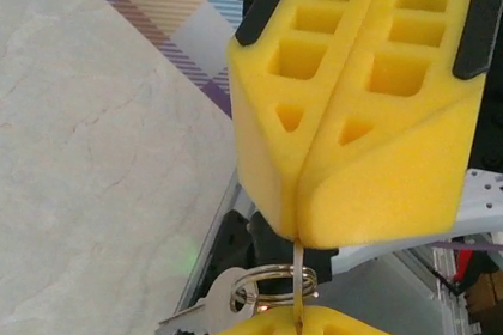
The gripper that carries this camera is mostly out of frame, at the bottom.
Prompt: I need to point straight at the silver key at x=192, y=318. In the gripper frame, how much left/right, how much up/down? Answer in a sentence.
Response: The sideways and vertical offset from the gripper's axis to the silver key at x=192, y=318 is 0.096 meters to the left and 0.254 meters down.

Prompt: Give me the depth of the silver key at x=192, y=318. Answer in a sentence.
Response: The camera is 0.435 meters from the silver key at x=192, y=318.

